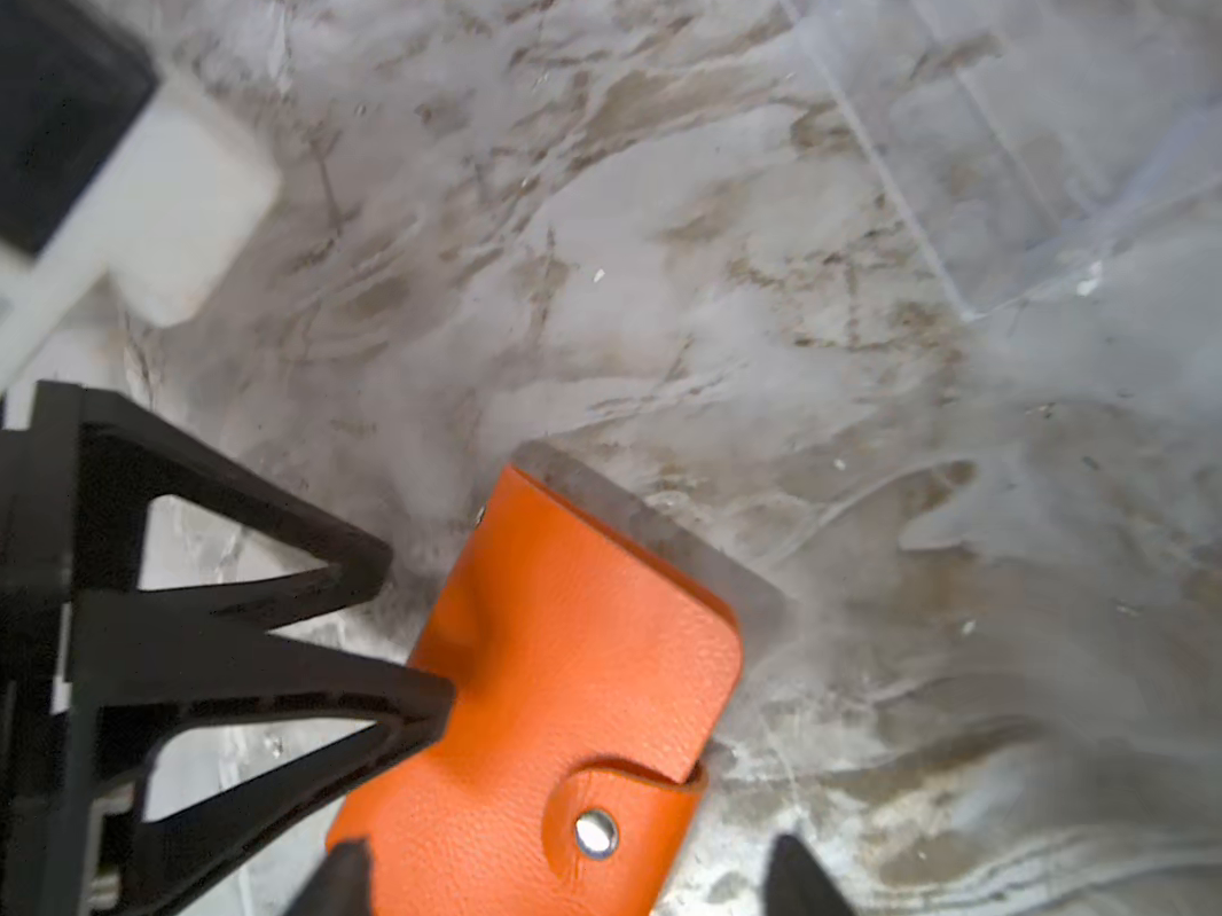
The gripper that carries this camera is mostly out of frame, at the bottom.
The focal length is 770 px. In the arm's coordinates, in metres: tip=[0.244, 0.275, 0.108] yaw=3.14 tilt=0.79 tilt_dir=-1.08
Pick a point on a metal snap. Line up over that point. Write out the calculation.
Metal snap: pixel (598, 835)
Where the gripper would land: (735, 760)
Error right in the picture ≈ -0.026 m
Error up in the picture ≈ -0.014 m
Picture right, in the arm's axes = (cos(yaw), sin(yaw)) = (cos(3.14), sin(3.14)) = (-1.000, 0.002)
Picture up, in the arm's axes = (-sin(yaw), cos(yaw)) = (-0.002, -1.000)
Move = error right × picture right + error up × picture up = -0.026 × (-1.000, 0.002) + (-0.014) × (-0.002, -1.000) = (0.026, 0.014) m
Goal = tip + move = (0.244, 0.275) + (0.026, 0.014) = (0.270, 0.289) m
Length of the move = √(0.026² + 0.014²) = 0.030 m
Lined up already (within 0.02 m)? 0.030 ≥ 0.02, so no
